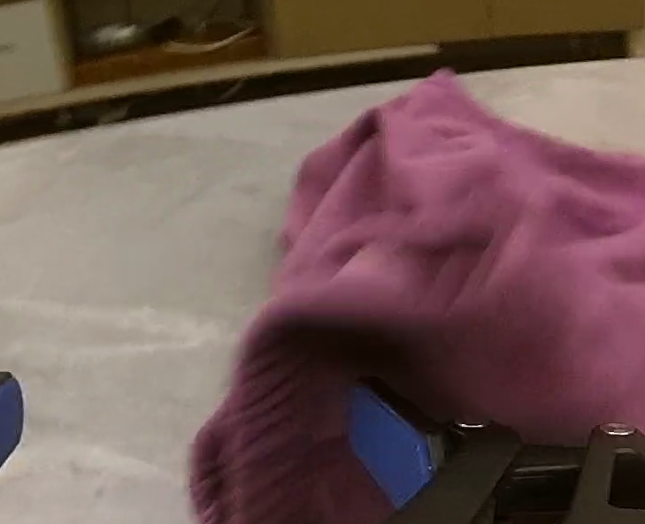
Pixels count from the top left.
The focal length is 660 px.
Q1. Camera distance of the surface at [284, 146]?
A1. approx. 18.5 inches

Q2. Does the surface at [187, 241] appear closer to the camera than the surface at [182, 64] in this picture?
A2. yes

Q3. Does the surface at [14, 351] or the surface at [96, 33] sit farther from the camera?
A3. the surface at [96, 33]

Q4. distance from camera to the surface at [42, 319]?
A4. approx. 12.3 inches

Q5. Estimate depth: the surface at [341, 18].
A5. approx. 60.7 inches

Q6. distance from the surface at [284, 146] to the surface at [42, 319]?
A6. approx. 8.9 inches

